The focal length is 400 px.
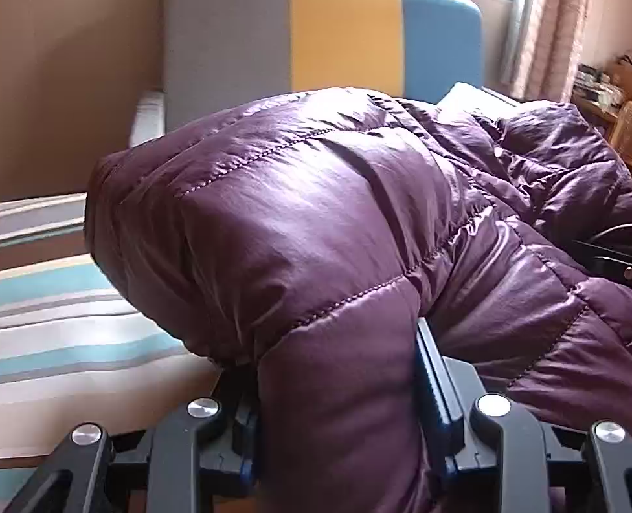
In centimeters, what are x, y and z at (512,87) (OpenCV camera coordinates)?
(84.4, -72.5, 146.8)

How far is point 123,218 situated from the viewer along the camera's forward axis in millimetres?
120

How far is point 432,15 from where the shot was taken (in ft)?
3.68

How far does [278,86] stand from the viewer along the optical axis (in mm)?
1067

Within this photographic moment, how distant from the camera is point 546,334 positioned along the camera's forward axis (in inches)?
4.78

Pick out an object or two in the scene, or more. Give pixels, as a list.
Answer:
- purple quilted puffer jacket (344,216)

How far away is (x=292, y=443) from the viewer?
0.09 metres

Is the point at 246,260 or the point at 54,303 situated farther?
the point at 54,303

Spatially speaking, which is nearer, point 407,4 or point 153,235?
point 153,235

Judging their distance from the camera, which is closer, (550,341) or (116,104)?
(550,341)

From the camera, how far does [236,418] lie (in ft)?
0.28

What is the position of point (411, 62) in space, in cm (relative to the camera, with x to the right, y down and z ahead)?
(30.4, -62.8, 116.3)

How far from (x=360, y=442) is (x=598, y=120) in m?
2.07

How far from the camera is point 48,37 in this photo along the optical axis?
101.6 centimetres

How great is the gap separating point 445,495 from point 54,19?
61.95 inches

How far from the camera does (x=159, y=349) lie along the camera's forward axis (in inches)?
11.50

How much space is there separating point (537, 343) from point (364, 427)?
0.07 metres

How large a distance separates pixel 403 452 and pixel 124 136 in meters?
1.51
